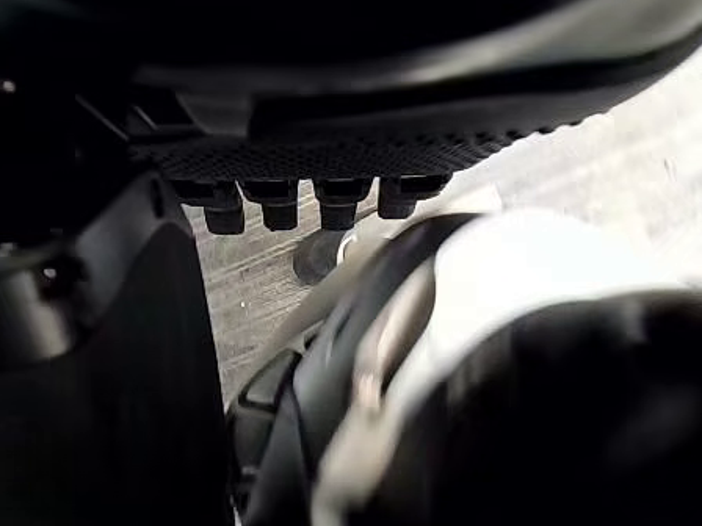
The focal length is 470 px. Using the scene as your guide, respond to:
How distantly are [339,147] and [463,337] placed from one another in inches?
1.96

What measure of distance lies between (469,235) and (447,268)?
0.01 m

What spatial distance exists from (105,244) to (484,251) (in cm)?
9.6

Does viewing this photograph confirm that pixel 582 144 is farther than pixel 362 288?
Yes

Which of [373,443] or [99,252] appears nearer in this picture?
[99,252]

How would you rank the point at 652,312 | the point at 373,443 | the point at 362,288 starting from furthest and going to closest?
the point at 362,288 > the point at 373,443 > the point at 652,312

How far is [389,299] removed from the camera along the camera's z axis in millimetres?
113

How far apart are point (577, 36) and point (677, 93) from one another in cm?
73.5

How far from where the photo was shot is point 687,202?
65.6 centimetres

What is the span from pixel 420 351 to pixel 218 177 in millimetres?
53

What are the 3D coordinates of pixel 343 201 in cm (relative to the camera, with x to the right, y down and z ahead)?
(-0.2, -1.7, 13.1)

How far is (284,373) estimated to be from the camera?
0.11 meters

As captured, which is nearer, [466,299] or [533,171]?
[466,299]

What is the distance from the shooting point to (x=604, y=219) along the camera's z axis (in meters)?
0.66

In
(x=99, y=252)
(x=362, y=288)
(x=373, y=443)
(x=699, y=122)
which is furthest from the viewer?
(x=699, y=122)

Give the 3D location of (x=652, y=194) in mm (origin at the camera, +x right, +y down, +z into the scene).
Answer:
(383, -84, 656)

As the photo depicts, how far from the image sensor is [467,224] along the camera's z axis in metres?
0.13

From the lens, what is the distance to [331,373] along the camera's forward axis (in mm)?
103

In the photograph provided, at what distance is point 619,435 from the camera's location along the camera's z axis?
0.06 m

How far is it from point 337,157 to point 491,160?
62.1 centimetres

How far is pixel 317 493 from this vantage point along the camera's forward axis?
0.08 m

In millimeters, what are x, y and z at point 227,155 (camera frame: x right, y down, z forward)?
(-18, -15, 69)

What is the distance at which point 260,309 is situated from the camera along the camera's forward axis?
667 millimetres
